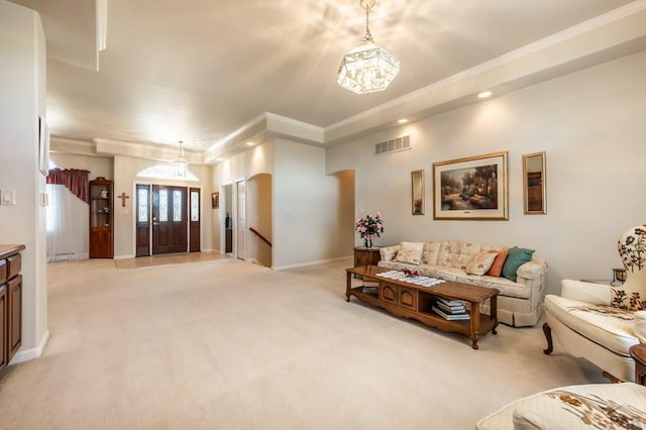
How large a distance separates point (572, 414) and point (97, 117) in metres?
7.59

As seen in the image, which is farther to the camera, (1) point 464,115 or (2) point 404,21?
(1) point 464,115

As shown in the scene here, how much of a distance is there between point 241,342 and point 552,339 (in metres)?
2.95

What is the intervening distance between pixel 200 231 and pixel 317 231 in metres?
4.50

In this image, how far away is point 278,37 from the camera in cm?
303

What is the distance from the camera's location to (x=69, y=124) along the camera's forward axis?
594cm

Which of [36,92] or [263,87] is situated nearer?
[36,92]

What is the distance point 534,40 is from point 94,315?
20.0ft

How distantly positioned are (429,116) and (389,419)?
4.45 meters

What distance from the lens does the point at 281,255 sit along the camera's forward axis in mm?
6137

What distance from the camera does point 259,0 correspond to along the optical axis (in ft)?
8.19

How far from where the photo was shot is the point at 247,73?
3.81 metres

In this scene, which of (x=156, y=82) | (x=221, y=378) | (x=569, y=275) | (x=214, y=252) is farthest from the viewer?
(x=214, y=252)

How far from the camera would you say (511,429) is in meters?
1.30

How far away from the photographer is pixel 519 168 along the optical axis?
3.71 metres

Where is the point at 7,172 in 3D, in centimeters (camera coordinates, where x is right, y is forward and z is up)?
(-255, 221, 35)

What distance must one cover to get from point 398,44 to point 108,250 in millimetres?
8520

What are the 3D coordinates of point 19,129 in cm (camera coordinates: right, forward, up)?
(-248, 224, 70)

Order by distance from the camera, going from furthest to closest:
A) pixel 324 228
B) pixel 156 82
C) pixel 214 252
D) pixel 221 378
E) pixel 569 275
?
pixel 214 252, pixel 324 228, pixel 156 82, pixel 569 275, pixel 221 378

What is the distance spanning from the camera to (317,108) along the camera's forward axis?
514 cm

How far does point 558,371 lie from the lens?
213cm

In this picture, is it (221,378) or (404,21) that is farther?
(404,21)

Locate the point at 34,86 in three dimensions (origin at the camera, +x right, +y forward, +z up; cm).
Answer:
(-240, 228, 107)
